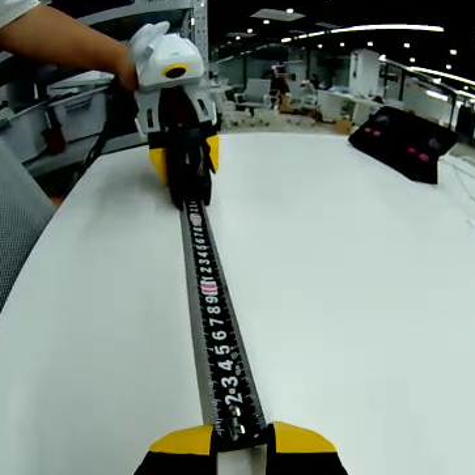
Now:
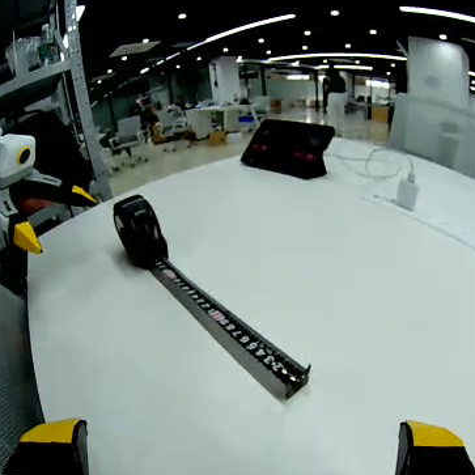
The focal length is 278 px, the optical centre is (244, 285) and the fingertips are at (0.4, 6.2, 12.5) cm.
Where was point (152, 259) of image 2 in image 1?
[187, 197]
